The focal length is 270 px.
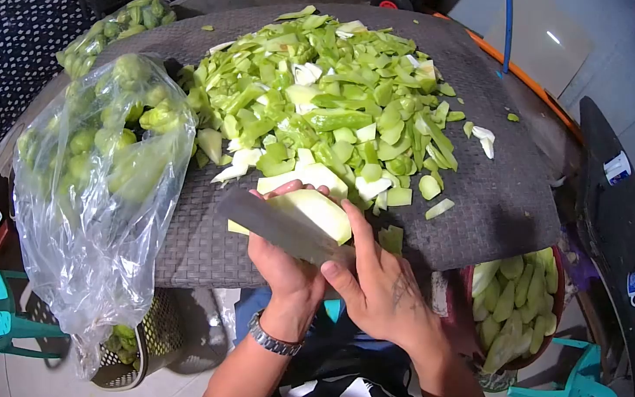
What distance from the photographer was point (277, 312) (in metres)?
0.268

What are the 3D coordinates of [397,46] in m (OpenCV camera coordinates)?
(0.184, -0.337, 0.512)

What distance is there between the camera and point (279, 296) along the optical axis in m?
0.265

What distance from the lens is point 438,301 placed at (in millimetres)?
691

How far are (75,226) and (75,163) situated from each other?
154 mm

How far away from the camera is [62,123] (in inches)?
10.41

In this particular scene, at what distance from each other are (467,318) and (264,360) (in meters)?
0.498

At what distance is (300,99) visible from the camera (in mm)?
437

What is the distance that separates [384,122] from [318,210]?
0.698ft

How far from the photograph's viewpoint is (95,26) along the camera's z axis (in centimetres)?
69.1

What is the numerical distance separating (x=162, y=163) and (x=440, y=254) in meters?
0.440

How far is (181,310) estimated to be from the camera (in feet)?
3.057

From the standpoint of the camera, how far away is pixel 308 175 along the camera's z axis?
37.9 cm

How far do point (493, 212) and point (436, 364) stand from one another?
29.7 cm

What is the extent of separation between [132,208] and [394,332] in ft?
1.244

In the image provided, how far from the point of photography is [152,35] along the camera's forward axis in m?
0.559

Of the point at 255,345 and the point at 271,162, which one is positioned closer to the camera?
the point at 255,345

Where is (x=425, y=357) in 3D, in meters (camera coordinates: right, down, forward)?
(0.129, 0.177, 0.250)

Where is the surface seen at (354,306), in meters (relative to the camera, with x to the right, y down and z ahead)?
(0.039, 0.108, 0.255)
